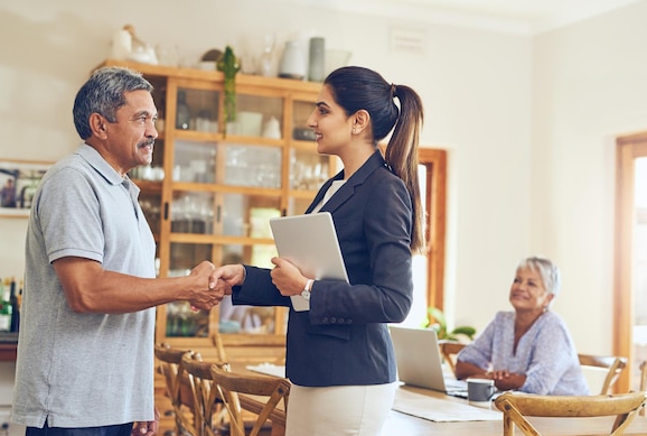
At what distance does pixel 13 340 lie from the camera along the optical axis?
15.6 feet

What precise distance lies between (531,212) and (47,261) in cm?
486

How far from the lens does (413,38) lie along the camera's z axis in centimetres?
616

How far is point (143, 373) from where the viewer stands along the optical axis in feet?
6.63

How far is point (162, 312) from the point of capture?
5175mm

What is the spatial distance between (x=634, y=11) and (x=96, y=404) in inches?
180

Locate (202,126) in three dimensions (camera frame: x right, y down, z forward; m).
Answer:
(-0.70, -0.53, 5.32)

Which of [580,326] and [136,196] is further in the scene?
[580,326]

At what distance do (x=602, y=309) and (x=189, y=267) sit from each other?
252cm

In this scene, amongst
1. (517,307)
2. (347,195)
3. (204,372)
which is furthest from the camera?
(517,307)

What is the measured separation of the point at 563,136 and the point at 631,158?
1.81 ft

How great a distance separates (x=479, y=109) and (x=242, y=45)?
171 centimetres

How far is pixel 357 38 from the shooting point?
602cm

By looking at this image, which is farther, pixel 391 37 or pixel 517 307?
pixel 391 37

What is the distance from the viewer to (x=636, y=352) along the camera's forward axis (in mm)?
5610

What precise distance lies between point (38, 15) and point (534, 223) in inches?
136

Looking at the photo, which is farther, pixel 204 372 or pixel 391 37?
pixel 391 37

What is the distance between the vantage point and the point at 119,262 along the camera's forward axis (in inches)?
78.1

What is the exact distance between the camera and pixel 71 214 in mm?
1906

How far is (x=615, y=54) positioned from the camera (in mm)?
5639

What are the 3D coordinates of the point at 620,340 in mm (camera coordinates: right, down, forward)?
(1807, 742, 5668)

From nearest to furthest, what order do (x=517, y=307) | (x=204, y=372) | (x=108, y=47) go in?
(x=204, y=372) < (x=517, y=307) < (x=108, y=47)

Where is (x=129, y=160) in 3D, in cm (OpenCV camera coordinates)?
(-44, -13, 211)
